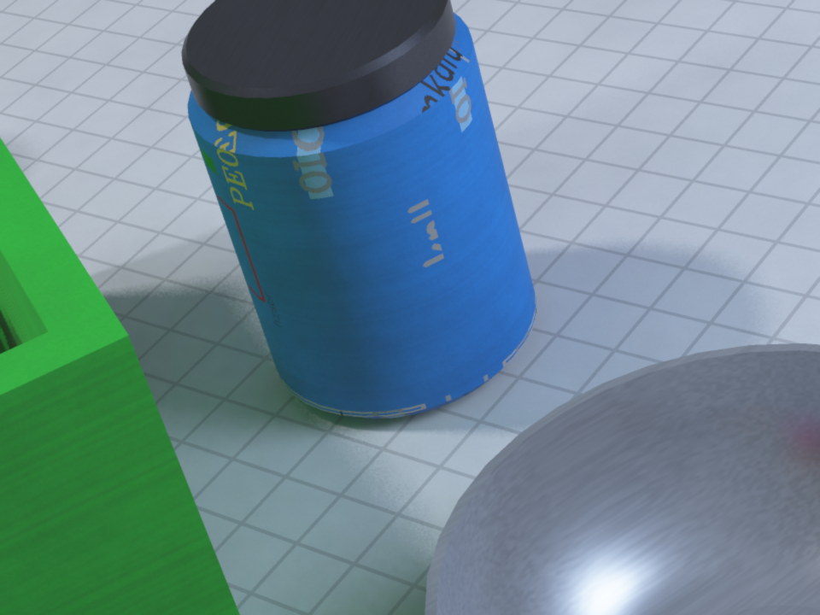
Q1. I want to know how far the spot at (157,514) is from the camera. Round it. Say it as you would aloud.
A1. forty-six centimetres

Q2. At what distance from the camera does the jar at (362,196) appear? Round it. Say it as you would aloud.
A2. sixty-one centimetres

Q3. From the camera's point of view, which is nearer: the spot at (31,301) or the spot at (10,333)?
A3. the spot at (31,301)

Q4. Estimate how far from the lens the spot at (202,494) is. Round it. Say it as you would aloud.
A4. sixty-six centimetres

